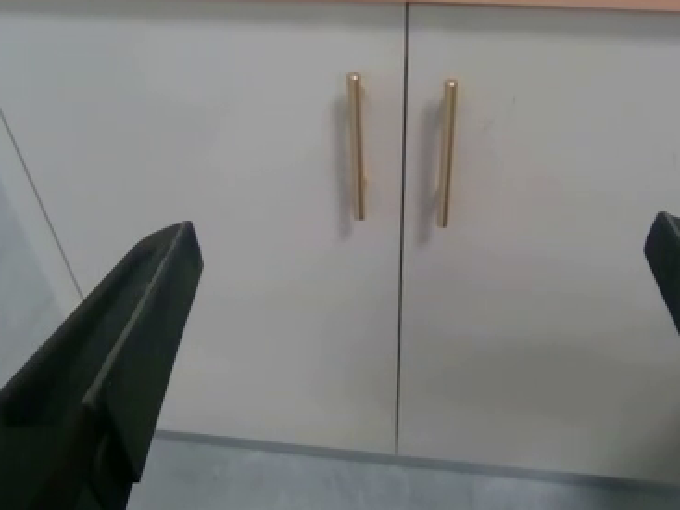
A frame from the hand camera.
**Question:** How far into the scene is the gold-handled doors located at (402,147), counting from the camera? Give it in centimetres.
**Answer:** approximately 53.6 cm

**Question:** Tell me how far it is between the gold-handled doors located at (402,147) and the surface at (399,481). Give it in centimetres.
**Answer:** approximately 59.8 cm

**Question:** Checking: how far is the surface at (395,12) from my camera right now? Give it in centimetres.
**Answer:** approximately 45.9 cm

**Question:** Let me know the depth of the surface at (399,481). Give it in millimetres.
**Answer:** approximately 931 mm

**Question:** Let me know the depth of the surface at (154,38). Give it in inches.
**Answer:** approximately 19.8 in

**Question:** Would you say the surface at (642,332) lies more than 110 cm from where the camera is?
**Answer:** no

